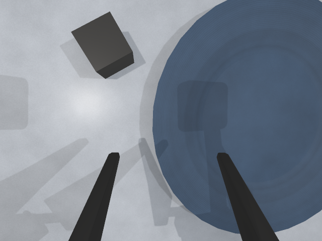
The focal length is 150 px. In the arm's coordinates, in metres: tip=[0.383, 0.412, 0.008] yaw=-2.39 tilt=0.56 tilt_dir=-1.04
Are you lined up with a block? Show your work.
Block: at (104, 45)
Spot straight below the gripper: (160, 141)
Error right in the picture ≈ -0.042 m
Error up in the picture ≈ 0.075 m
Picture right, in the arm's axes = (cos(yaw), sin(yaw)) = (cos(-2.39), sin(-2.39)) = (-0.731, -0.683)
Picture up, in the arm's axes = (-sin(yaw), cos(yaw)) = (0.683, -0.731)
Move = error right × picture right + error up × picture up = -0.042 × (-0.731, -0.683) + 0.075 × (0.683, -0.731) = (0.082, -0.026) m
Target = tip + move = (0.383, 0.412) + (0.082, -0.026) = (0.465, 0.386) m
Distance to move = √(0.082² + (-0.026)²) = 0.086 m
Lined up (within 0.02 m)? 0.086 ≥ 0.02, so no
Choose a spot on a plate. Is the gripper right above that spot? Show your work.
Plate: at (245, 111)
Spot straight below the gripper: (160, 141)
Error right in the picture ≈ 0.090 m
Error up in the picture ≈ 0.026 m
Picture right, in the arm's axes = (cos(yaw), sin(yaw)) = (cos(-2.39), sin(-2.39)) = (-0.731, -0.683)
Picture up, in the arm's axes = (-sin(yaw), cos(yaw)) = (0.683, -0.731)
Move = error right × picture right + error up × picture up = 0.090 × (-0.731, -0.683) + 0.026 × (0.683, -0.731) = (-0.048, -0.080) m
Target = tip + move = (0.383, 0.412) + (-0.048, -0.080) = (0.335, 0.332) m
Distance to move = √((-0.048)² + (-0.080)²) = 0.093 m
Lined up (within 0.02 m)? 0.093 ≥ 0.02, so no
